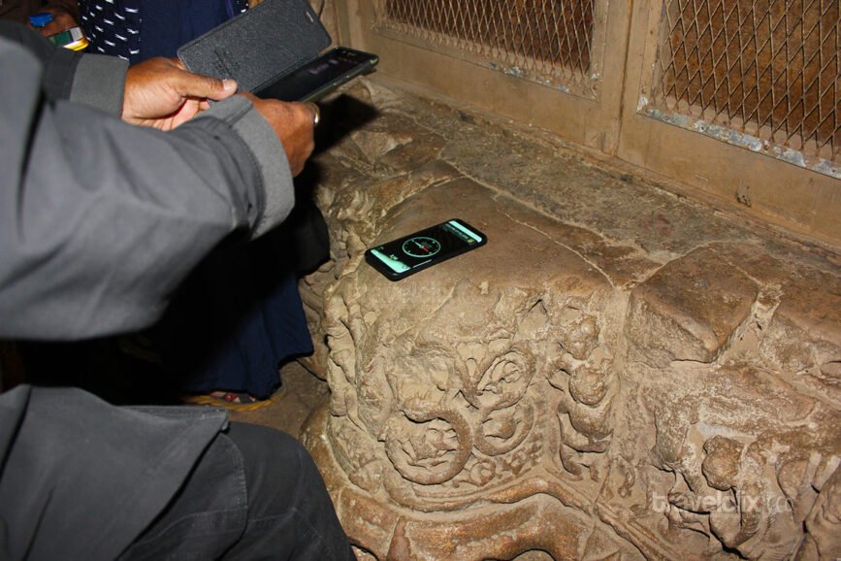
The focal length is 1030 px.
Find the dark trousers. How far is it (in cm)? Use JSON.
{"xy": [248, 505], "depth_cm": 109.5}
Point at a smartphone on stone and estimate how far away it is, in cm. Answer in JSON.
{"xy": [424, 248], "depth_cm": 131.5}
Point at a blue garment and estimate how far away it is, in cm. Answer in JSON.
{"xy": [235, 321], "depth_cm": 152.3}
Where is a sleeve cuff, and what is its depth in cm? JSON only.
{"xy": [263, 158], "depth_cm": 97.3}
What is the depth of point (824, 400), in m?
1.17
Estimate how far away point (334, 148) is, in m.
1.70
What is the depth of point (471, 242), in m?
1.32
